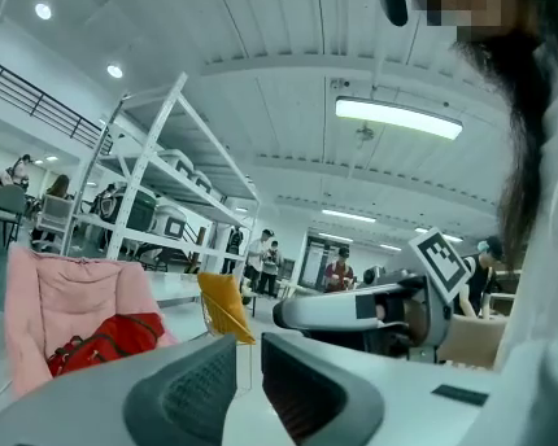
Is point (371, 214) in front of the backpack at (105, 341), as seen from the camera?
No

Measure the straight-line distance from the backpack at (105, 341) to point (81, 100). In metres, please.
7.066m

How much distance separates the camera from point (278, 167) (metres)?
3.407m

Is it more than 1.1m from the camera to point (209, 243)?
Yes

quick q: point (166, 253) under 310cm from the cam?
Yes

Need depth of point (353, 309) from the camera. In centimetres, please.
14.4cm

